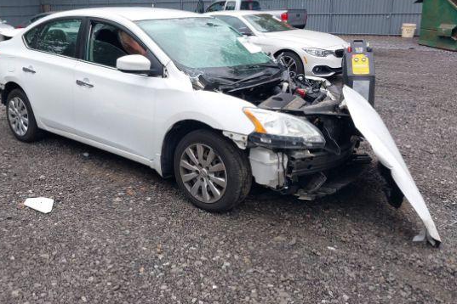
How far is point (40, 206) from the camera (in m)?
4.309
